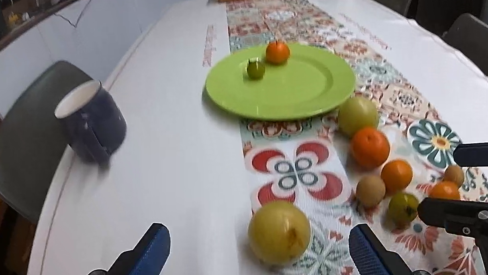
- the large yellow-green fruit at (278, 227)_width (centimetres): 4.6
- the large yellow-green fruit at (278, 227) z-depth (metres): 0.161
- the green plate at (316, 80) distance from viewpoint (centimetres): 34.8
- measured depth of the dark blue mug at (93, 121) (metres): 0.249
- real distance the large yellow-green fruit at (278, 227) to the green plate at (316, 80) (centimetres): 26.0
